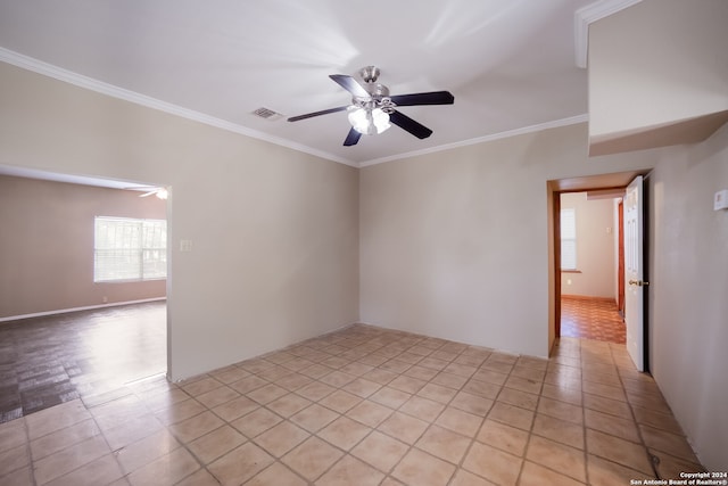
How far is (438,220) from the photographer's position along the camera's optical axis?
4262 millimetres

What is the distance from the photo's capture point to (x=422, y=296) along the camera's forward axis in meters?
4.44

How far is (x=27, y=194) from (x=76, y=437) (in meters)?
5.94

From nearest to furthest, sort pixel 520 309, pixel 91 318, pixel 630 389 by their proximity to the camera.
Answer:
pixel 630 389, pixel 520 309, pixel 91 318

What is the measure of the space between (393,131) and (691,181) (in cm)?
270

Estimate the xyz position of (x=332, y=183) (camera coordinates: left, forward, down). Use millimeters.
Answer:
(503, 4672, -952)

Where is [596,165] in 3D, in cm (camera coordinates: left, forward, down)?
(-254, 317, -85)

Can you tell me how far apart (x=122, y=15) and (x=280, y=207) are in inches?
93.2

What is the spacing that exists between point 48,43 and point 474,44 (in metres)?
2.95

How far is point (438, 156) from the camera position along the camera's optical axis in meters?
4.23

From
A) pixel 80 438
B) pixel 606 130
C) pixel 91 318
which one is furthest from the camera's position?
pixel 91 318

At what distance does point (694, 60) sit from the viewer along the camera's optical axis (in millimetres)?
1487

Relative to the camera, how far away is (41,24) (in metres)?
1.84

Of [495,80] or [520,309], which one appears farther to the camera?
[520,309]

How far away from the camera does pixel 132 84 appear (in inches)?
99.5

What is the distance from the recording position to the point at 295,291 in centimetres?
412

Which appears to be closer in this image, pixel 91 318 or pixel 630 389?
pixel 630 389

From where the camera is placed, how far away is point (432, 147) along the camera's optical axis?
421 centimetres

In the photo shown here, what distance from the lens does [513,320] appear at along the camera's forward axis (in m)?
3.68

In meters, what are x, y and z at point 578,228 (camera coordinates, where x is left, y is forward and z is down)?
(-5.12, 6.94, -0.35)

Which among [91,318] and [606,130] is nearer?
[606,130]

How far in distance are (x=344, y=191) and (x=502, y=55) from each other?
3103 millimetres

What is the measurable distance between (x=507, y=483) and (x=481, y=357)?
1.96 meters
